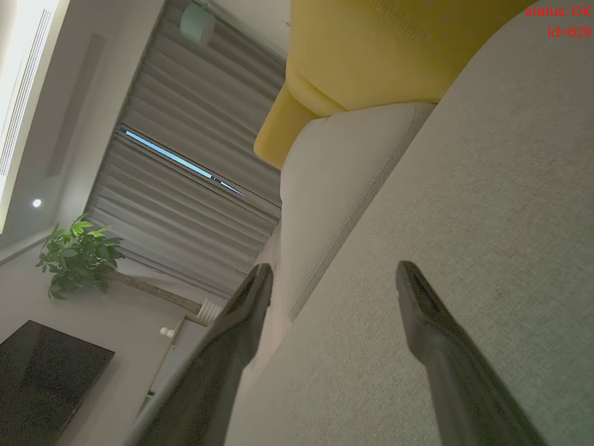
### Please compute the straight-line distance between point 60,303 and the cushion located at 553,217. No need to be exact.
3.6 m

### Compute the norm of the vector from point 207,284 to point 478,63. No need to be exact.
4.0 m

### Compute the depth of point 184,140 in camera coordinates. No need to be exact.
3.6 m

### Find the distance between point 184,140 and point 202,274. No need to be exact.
1.6 m

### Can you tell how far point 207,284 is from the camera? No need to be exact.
4.0 m

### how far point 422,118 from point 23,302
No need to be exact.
3.5 m

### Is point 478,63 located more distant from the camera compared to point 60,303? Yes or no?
no

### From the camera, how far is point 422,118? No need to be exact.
0.6 m

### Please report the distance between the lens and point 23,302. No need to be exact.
2.7 m

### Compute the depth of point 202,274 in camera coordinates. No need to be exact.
4.0 m

